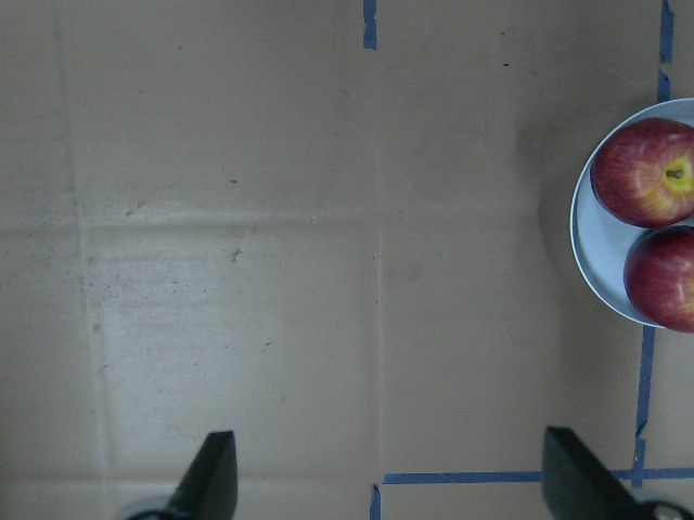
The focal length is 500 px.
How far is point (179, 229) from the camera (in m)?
0.421
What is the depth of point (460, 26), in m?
0.393
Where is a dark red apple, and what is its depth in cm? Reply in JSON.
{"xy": [642, 172], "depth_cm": 34.1}
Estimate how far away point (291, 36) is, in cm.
39.6
